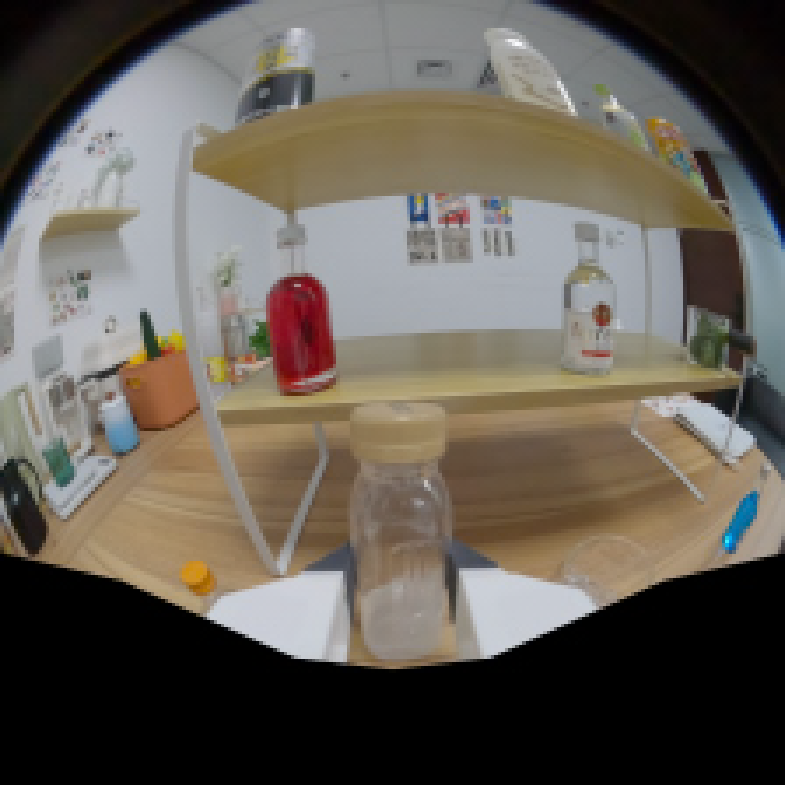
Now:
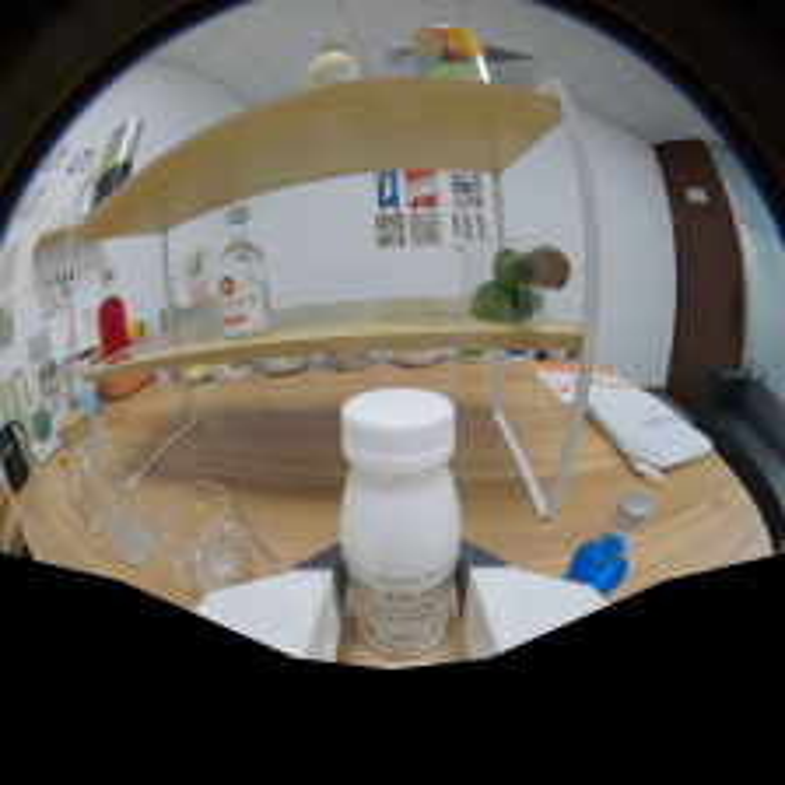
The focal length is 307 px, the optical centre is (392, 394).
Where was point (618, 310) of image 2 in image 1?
[634, 322]
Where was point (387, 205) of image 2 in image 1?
[418, 220]
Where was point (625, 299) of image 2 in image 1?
[640, 311]
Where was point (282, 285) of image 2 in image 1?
hidden
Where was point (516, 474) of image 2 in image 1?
[673, 475]
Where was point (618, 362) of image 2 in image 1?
hidden
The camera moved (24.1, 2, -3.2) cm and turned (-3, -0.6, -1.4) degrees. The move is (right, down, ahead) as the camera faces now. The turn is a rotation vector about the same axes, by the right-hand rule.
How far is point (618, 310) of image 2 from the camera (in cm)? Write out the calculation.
Same point in image 1: (634, 322)
Lens distortion: too large to triangulate
Depth by eye: about 182.7 cm
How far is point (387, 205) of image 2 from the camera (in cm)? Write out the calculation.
Same point in image 1: (418, 220)
Lens distortion: too large to triangulate
Depth by eye: about 168.8 cm
